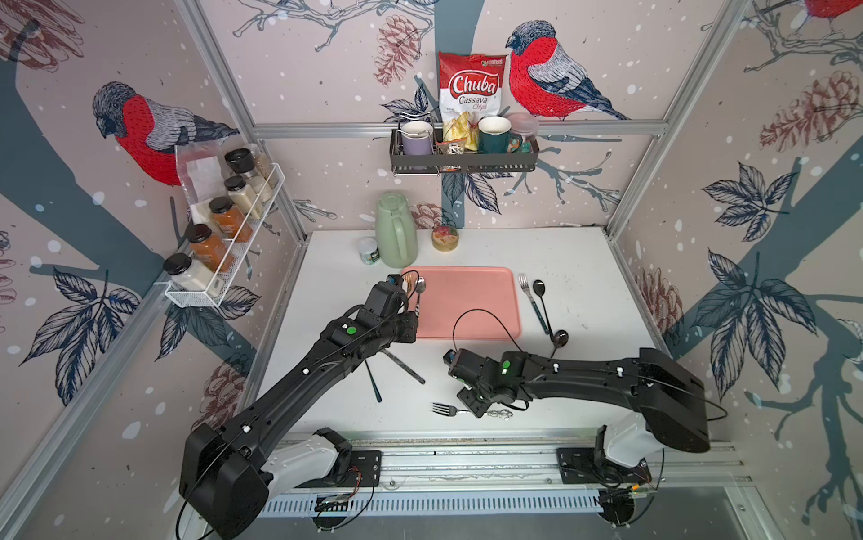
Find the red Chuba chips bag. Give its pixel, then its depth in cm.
(474, 85), 80.6 cm
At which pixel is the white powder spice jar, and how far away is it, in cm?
(189, 274), 61.3 cm
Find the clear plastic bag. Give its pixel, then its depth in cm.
(202, 165), 70.8 cm
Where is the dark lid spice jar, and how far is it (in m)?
(241, 160), 0.797 m
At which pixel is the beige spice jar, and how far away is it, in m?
(241, 194), 0.770 m
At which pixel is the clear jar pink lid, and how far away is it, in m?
(525, 124), 0.863 m
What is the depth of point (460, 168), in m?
0.887
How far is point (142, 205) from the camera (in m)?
0.625
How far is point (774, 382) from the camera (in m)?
0.677
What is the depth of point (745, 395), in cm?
74.2
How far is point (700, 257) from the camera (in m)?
0.845
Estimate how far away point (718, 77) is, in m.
0.822
